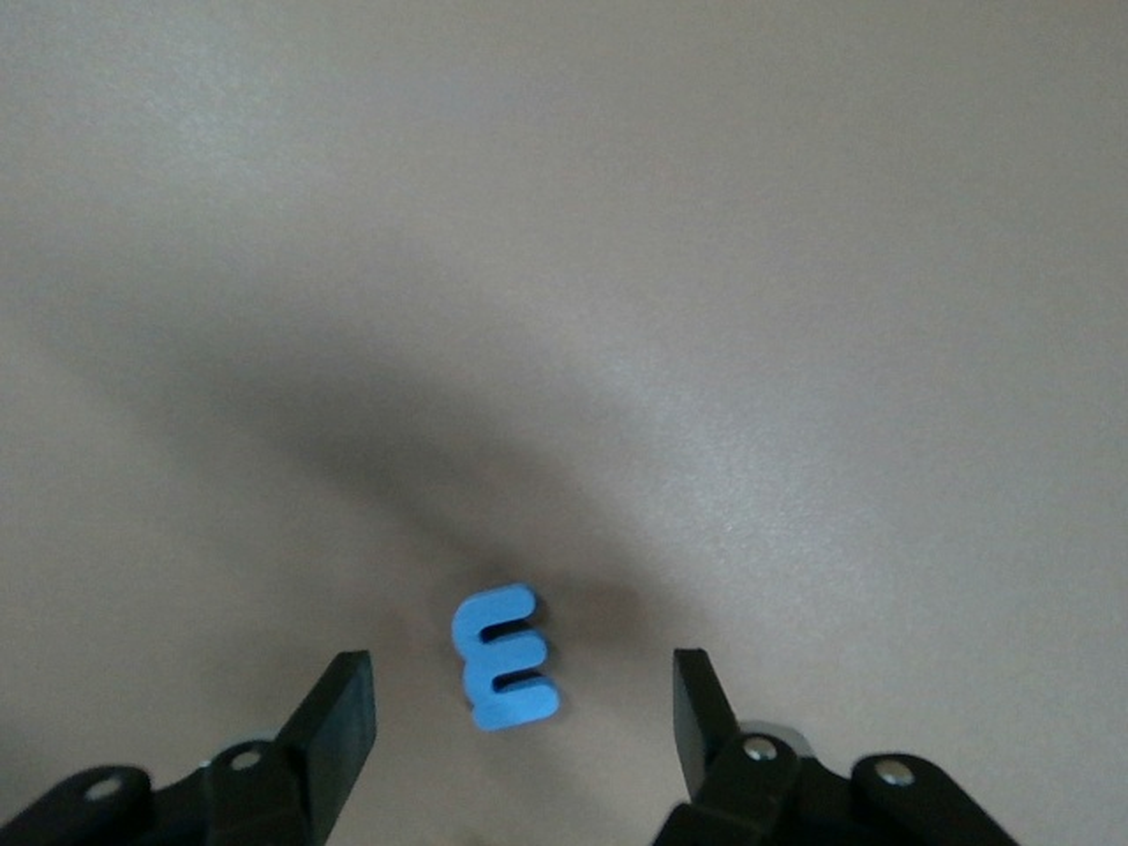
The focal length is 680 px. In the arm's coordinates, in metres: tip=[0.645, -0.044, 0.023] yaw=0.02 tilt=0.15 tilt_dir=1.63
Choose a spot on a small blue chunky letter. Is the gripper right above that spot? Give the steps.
Small blue chunky letter: pixel (499, 647)
Going straight down, the gripper lands at: (527, 650)
Error right in the image ≈ -0.007 m
Error up in the image ≈ 0.001 m
Image right, in the arm's axes = (cos(yaw), sin(yaw)) = (cos(0.02), sin(0.02)) = (1.000, 0.020)
Image up, in the arm's axes = (-sin(yaw), cos(yaw)) = (-0.020, 1.000)
Move = error right × image right + error up × image up = -0.007 × (1.000, 0.020) + 0.001 × (-0.020, 1.000) = (-0.007, 0.001) m
Goal = tip + move = (0.645, -0.044) + (-0.007, 0.001) = (0.638, -0.043) m
Distance to move = √((-0.007)² + 0.001²) = 0.007 m
Lined up (within 0.02 m)? 0.007 < 0.02, so yes
